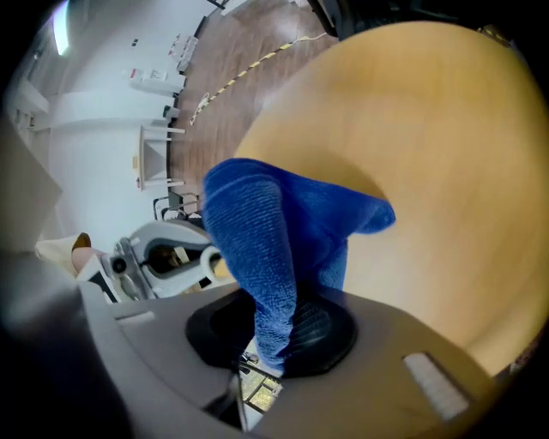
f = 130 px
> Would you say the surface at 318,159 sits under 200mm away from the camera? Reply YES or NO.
YES
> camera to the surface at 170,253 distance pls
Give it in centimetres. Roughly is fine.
approximately 14cm
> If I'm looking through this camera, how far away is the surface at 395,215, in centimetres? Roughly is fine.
approximately 9cm
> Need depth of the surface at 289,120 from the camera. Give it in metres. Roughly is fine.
approximately 0.12m
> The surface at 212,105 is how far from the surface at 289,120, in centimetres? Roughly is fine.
approximately 188cm
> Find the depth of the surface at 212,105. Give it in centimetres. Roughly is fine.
approximately 123cm
